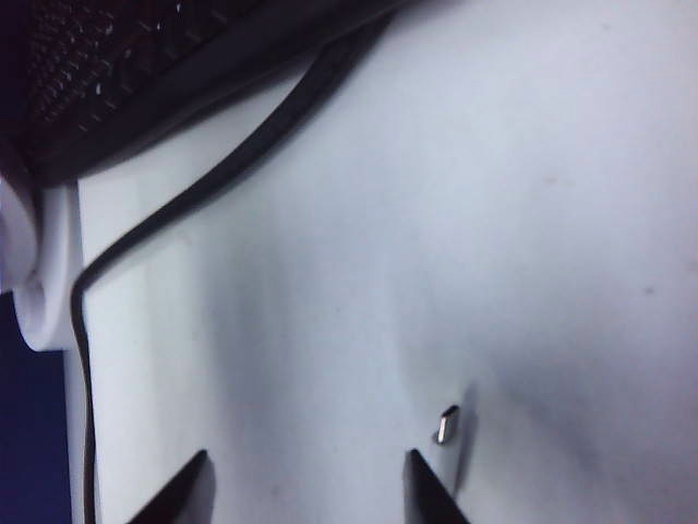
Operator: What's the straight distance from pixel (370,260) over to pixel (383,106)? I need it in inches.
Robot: about 1.8 inches
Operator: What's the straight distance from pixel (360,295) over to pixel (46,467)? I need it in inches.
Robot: about 20.2 inches
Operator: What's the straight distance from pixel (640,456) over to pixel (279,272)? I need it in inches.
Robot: about 5.0 inches
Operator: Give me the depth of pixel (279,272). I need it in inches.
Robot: about 7.3 inches
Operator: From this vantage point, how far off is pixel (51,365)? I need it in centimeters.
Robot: about 51.3 centimeters
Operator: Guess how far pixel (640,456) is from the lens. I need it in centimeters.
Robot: about 9.8 centimeters
